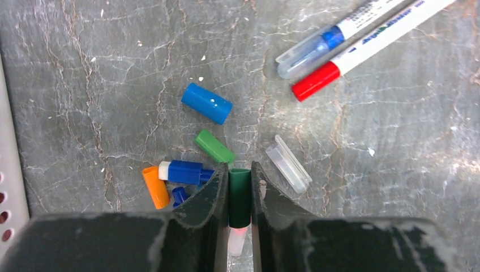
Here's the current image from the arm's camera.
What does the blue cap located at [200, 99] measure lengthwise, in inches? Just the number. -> 1.2
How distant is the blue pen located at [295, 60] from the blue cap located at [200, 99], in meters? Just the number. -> 0.064
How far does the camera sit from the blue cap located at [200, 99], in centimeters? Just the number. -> 15.5
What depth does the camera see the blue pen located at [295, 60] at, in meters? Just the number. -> 0.152
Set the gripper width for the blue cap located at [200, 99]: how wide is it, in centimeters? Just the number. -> 1.5
